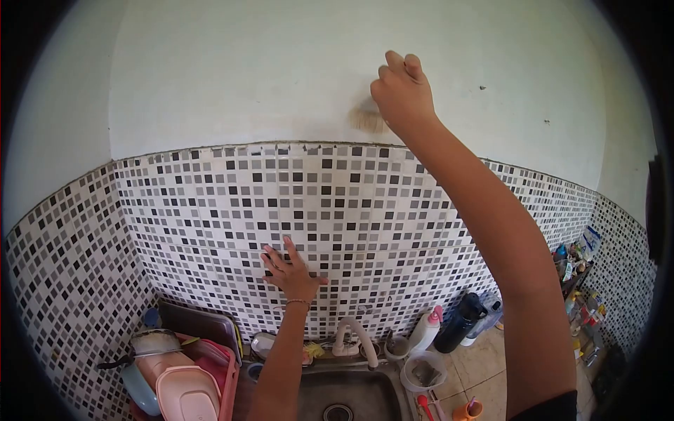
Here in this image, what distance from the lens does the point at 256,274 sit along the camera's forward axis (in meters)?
0.525

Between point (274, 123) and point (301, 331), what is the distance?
42.1 centimetres

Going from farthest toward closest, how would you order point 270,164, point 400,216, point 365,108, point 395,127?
point 400,216 → point 270,164 → point 365,108 → point 395,127

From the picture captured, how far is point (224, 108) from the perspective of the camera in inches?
14.56

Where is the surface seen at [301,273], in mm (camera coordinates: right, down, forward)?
(-76, 149, 491)

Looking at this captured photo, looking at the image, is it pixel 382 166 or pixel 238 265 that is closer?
pixel 382 166

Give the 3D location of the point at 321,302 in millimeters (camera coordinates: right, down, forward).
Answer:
(-36, 268, 586)

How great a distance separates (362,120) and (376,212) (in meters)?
0.200

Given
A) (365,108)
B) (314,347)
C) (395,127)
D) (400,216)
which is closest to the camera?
(395,127)

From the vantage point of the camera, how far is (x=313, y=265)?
521mm

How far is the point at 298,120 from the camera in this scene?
1.293 feet

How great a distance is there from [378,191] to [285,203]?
0.645ft

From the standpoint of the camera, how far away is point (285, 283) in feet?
1.586

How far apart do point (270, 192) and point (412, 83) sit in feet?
1.099

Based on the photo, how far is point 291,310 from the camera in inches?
15.92

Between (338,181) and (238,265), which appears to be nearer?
(338,181)

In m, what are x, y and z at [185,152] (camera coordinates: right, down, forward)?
(-0.327, -0.128, 0.380)

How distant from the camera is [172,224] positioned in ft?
1.478

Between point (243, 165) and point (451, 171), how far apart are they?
0.372m

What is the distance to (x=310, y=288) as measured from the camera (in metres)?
0.475

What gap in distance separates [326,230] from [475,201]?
1.110 feet

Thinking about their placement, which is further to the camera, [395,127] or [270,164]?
[270,164]

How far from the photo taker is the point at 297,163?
0.415 meters
